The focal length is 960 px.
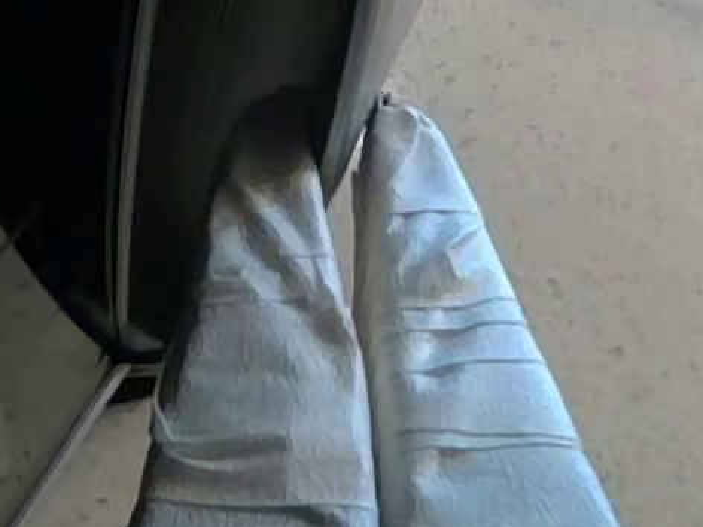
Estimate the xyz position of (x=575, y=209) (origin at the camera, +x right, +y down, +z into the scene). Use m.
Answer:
(0.074, -0.019, 0.332)

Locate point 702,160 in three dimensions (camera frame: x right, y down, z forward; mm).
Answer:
(124, -38, 357)

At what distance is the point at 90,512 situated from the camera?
0.249 m

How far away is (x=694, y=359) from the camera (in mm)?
320

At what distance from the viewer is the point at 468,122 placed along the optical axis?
1.096 feet

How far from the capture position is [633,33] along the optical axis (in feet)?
1.234

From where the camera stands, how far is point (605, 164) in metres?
0.344

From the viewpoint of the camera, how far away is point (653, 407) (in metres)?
0.307

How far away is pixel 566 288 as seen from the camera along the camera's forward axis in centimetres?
31.7

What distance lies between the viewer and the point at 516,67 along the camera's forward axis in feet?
1.154

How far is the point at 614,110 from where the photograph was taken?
1.168 feet
